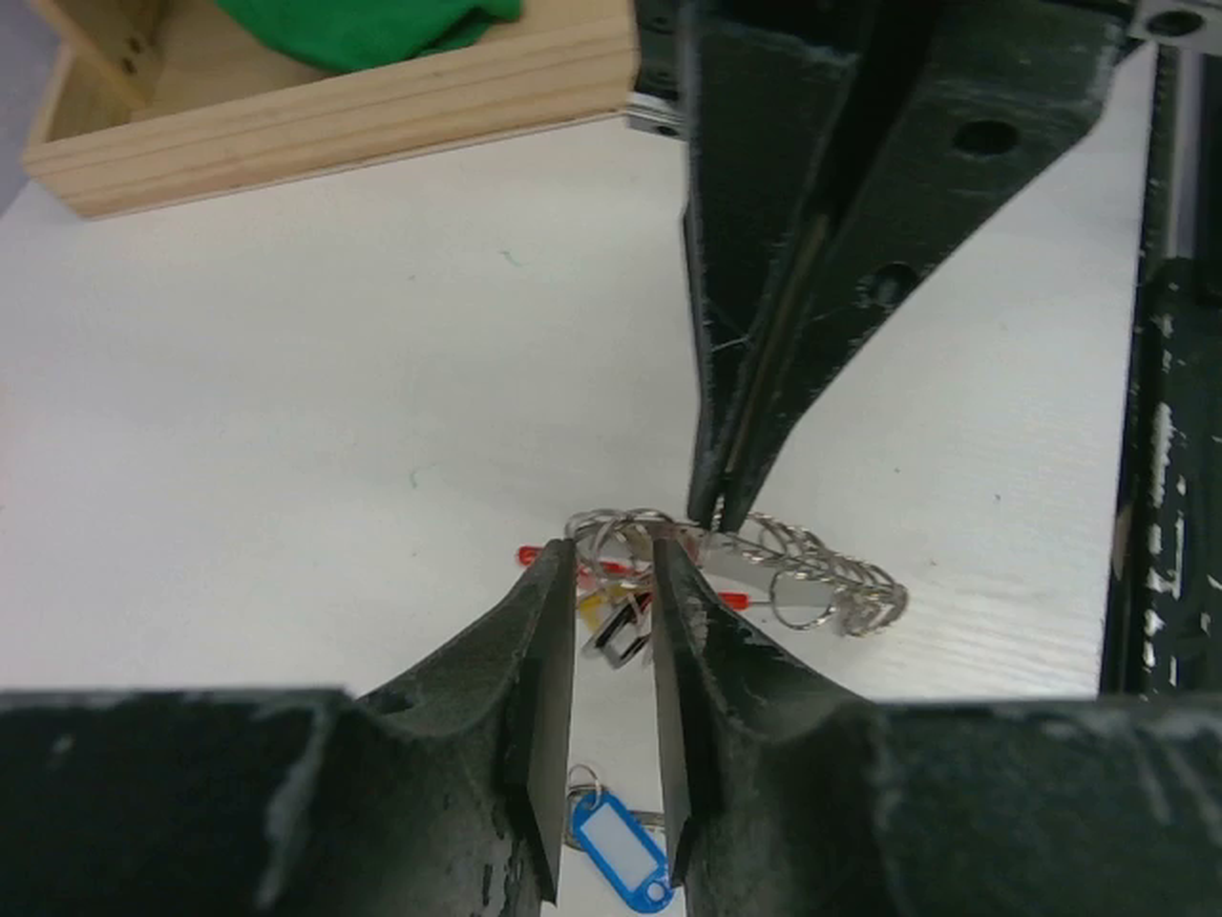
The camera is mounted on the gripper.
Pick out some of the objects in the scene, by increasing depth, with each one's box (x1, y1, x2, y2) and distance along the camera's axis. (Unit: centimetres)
- blue key tag: [571, 789, 674, 913]; 28.6 cm
- wooden box: [23, 0, 634, 216]; 51.4 cm

